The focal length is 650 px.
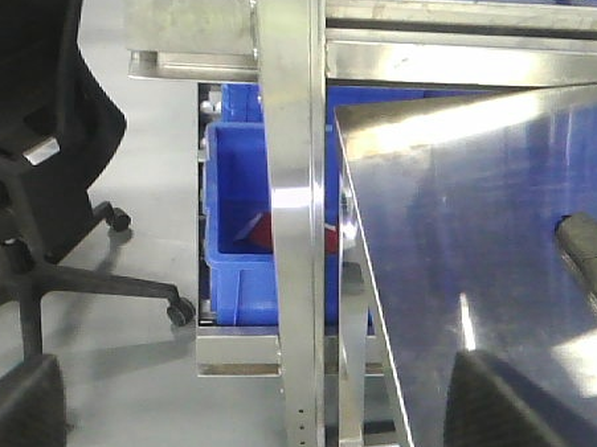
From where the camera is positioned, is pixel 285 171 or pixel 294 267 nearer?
pixel 285 171

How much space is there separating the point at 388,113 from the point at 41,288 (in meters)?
1.02

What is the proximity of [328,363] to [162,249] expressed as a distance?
30.25 inches

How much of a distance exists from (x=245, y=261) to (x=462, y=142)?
38.1 cm

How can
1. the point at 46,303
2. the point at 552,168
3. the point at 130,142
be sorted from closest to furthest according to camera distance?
the point at 552,168 → the point at 46,303 → the point at 130,142

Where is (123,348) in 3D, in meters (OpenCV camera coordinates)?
(-0.387, 0.277, 1.423)

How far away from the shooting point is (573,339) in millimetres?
448

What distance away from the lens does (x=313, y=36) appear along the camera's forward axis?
0.60 m

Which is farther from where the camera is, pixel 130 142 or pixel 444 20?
pixel 130 142

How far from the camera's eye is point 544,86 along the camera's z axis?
2.262 feet

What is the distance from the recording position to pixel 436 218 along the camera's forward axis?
54.1 cm

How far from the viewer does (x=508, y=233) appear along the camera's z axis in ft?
1.73

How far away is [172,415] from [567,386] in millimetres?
1015

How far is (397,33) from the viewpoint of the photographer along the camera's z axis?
65.1 centimetres

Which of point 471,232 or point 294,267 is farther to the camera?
point 294,267

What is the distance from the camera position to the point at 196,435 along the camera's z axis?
1.27 m

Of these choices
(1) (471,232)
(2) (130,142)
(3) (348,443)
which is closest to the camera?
(1) (471,232)

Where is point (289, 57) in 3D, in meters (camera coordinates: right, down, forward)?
(-0.009, -0.156, 0.616)

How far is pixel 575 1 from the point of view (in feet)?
2.27

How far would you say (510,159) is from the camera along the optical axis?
1.961 ft

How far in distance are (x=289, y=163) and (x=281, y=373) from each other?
1.441ft

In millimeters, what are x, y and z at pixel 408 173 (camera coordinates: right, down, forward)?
(97, -44, 586)

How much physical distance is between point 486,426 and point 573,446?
0.45 inches
